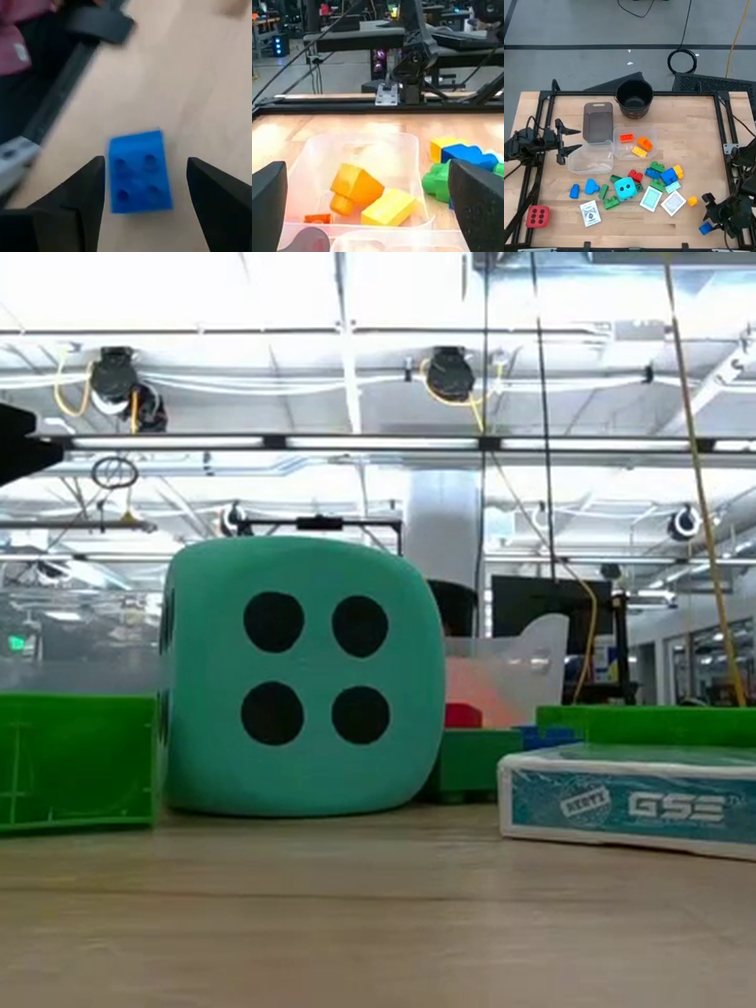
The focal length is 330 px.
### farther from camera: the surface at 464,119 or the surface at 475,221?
The surface at 464,119

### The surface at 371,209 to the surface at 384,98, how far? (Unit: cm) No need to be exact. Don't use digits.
Forty-five centimetres

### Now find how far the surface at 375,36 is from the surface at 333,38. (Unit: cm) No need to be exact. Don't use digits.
Fifteen centimetres

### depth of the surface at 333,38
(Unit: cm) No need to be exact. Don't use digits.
One hundred seventeen centimetres

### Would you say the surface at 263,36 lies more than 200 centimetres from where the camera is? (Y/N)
Y

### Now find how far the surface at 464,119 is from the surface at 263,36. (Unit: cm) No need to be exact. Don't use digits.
Four hundred seventy-three centimetres

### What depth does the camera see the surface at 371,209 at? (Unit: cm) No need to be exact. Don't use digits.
Thirty-eight centimetres

